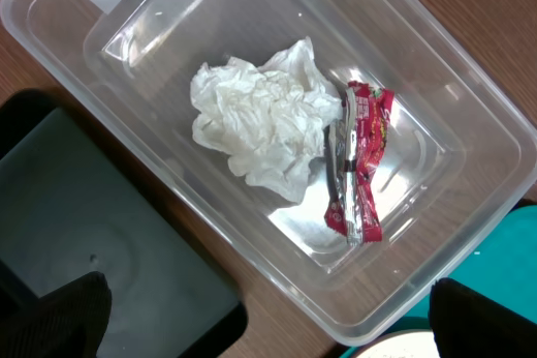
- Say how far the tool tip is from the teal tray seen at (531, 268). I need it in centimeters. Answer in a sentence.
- From the end effector fingertips to the teal tray seen at (531, 268) it is 34.7 cm.
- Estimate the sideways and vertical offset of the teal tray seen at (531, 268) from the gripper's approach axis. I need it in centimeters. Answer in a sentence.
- It's 25.3 cm to the right and 15.5 cm down in the gripper's frame.
